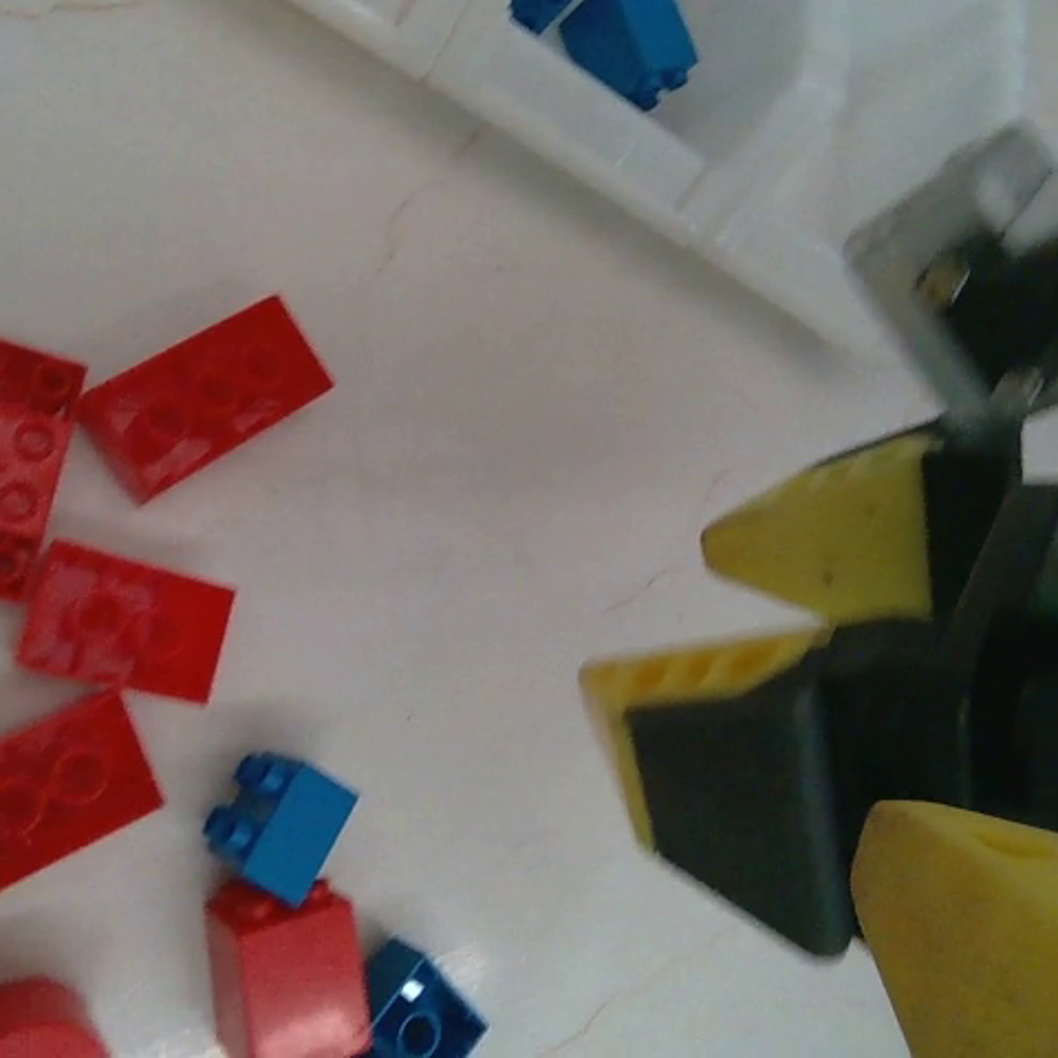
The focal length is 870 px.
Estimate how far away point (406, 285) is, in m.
0.297
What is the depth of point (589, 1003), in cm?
29.1
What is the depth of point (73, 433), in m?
0.237
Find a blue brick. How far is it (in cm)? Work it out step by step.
Position in the image: (276, 836)
Edge pixels: (245, 879), (308, 765)
Size in pixels = √((308 - 245)² + (879 - 765)²) = 130 px
Physical size ≈ 3.1 cm
Distance from the camera = focal length × physical size / size in pixels = 870 × 3.1 / 130 = 20.7 cm
